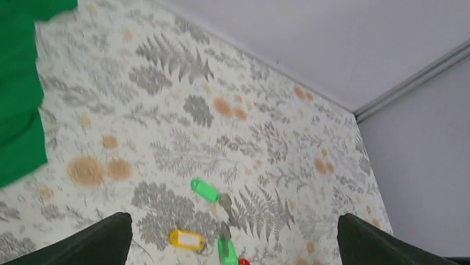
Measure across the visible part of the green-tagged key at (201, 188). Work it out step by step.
Real size ≈ 4.7 cm
Endpoints: (191, 181), (218, 199)
Size in pixels = √((218 - 191)² + (199 - 181)²) = 32 px
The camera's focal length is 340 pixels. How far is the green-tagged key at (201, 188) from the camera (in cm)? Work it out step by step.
Distance from the camera = focal length · real size / size in pixels = 340 · 4.7 / 32 = 49.9 cm
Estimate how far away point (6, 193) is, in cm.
32.9
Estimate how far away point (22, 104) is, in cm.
34.3
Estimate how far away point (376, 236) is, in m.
0.115
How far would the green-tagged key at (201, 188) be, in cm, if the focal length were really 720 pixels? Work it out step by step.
Distance from the camera = focal length · real size / size in pixels = 720 · 4.7 / 32 = 105.8 cm
